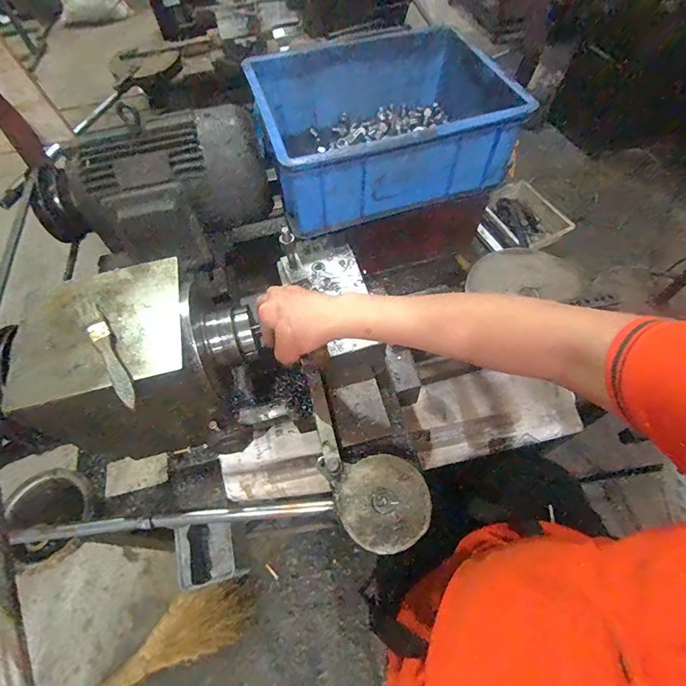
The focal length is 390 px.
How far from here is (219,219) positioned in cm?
69.3

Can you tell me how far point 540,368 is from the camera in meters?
0.332

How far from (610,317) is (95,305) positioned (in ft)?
1.633

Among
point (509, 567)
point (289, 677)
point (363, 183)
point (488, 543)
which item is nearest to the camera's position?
point (509, 567)

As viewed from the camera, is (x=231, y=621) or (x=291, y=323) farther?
(x=231, y=621)

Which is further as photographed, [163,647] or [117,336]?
[163,647]

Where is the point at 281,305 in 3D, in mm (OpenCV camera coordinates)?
(-66, -40, 413)

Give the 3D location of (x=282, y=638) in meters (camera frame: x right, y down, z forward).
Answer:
(-0.176, 0.856, 1.122)

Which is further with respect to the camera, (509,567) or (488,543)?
(488,543)

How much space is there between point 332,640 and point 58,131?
1.419 m

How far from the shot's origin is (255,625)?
3.692ft

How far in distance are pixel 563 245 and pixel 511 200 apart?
30.5 centimetres

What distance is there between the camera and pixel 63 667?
1109mm

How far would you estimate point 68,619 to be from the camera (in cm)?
117.5

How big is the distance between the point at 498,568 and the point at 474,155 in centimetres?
58.2

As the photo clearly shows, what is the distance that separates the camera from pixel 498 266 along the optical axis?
624 millimetres

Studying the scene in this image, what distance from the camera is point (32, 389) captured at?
1.235 ft

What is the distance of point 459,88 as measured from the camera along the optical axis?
2.568ft

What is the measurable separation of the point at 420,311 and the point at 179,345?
24.7 centimetres

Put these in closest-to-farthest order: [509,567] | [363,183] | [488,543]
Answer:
[509,567] → [488,543] → [363,183]

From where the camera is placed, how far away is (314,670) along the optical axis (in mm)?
1092

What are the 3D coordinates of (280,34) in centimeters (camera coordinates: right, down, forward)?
(-19.8, -98.1, 123.0)

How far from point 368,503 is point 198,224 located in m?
0.508
